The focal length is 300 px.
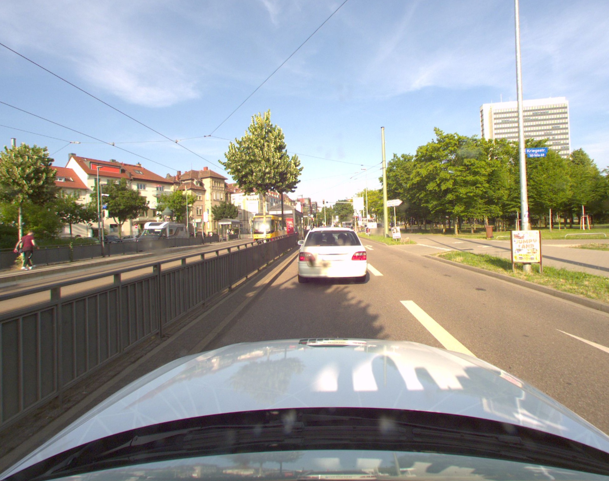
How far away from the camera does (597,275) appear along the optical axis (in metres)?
6.92

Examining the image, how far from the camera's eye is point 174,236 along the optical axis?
32384mm

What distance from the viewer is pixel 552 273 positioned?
7577 mm

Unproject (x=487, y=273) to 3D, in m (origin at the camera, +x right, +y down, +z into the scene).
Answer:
(5.21, 0.92, 8.41)

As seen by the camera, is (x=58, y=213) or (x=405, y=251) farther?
(x=58, y=213)

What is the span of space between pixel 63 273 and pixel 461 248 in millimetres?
18404

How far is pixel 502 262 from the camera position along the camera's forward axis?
9883 millimetres

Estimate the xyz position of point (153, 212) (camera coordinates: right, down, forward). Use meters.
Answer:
(-33.32, -6.28, 68.42)

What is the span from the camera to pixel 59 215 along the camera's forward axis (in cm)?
3359

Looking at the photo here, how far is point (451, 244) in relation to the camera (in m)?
18.5

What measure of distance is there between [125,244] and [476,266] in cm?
2177

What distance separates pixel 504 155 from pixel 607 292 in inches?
987

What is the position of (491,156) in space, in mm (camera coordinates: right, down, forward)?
(17363, -7723, 26704)

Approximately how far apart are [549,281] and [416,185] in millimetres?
26943

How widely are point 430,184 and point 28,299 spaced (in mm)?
27148

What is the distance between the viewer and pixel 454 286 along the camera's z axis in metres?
6.97

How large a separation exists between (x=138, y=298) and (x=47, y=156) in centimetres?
1598

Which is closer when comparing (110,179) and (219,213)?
(110,179)

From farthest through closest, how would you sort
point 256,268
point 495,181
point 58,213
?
point 58,213, point 495,181, point 256,268

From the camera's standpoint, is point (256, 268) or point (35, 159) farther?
point (35, 159)

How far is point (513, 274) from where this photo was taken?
7665mm

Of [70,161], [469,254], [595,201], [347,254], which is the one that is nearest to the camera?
[347,254]

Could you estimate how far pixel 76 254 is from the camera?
17.6m
